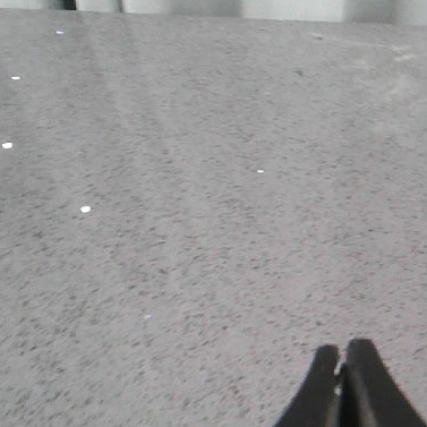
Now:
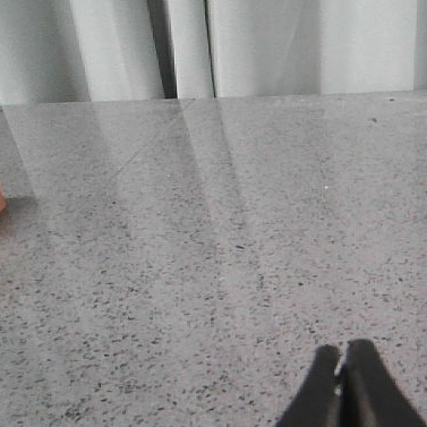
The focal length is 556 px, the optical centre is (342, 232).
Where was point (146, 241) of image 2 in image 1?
[62, 260]
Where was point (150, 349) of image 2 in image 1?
[80, 417]
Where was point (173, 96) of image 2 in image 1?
[73, 8]
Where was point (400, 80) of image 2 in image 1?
[329, 11]
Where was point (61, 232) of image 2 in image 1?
out of view
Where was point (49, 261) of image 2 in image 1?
out of view
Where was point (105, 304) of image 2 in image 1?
[28, 353]
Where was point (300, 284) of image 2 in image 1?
[224, 330]
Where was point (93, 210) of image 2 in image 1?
out of view
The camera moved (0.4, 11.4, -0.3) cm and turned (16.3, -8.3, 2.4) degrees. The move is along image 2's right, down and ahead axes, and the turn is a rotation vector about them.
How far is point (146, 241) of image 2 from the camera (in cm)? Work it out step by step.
Match in image 1: (62, 260)
Lens distortion: small
With the camera's turn undone = (62, 260) rotated by (-16.3, 8.3, -2.4) degrees = (149, 429)
Shift in y = 429 − 241 = 188 px
Pixels from centre = 429 − 232 = 197 px
Depth = (focal length × move down − pixels from centre × move ahead) ÷ shift = (556 × 11.4 − 197 × (-0.3)) ÷ 188 = (6338.4 − (-59.1)) ÷ 188 = 6397.5 ÷ 188 = 34.0 cm
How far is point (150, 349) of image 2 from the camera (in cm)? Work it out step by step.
Match in image 1: (80, 417)
Lens distortion: small
With the camera's turn undone = (80, 417) rotated by (-16.3, 8.3, -2.4) degrees = (154, 610)
Shift in y = 610 − 349 = 261 px
Pixels from centre = 610 − 232 = 378 px
Depth = (focal length × move down − pixels from centre × move ahead) ÷ shift = (556 × 11.4 − 378 × (-0.3)) ÷ 261 = (6338.4 − (-113.4)) ÷ 261 = 6451.8 ÷ 261 = 24.7 cm
